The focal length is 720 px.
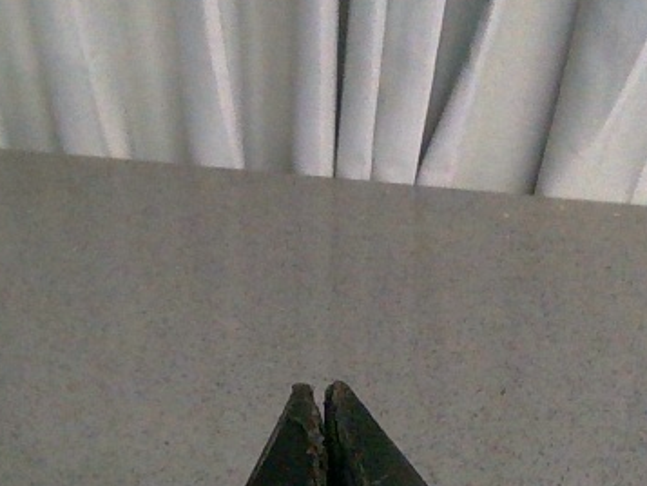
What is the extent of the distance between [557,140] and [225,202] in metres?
0.282

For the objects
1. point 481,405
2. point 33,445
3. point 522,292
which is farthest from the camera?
point 522,292

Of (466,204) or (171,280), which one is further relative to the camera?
(466,204)

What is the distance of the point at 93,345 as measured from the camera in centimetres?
46.1

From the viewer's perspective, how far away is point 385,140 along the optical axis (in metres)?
0.634

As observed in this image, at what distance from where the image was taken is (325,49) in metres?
0.597

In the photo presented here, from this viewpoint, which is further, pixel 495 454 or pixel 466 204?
pixel 466 204

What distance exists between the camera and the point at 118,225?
1.952 ft

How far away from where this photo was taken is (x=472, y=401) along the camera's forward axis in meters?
0.428

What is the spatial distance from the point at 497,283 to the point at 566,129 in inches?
6.08

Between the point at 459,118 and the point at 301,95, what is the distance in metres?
0.136

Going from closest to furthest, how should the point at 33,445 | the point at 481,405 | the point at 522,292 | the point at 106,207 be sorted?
1. the point at 33,445
2. the point at 481,405
3. the point at 522,292
4. the point at 106,207

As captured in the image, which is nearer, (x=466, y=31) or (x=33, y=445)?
(x=33, y=445)

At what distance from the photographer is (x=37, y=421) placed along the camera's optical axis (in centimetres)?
40.4

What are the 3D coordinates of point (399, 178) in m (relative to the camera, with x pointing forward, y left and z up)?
(0.652, -0.067, 0.057)

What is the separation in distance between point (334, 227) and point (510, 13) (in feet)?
0.694

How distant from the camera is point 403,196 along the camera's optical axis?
0.637 metres

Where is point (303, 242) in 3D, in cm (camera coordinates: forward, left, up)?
(57.6, 1.6, 0.1)

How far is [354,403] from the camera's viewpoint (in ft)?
0.309

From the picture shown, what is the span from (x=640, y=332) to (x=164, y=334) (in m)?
0.311

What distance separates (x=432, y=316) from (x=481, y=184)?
203 mm

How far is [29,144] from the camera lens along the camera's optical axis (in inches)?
28.63

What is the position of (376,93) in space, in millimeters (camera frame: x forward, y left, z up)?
(606, -43, 124)
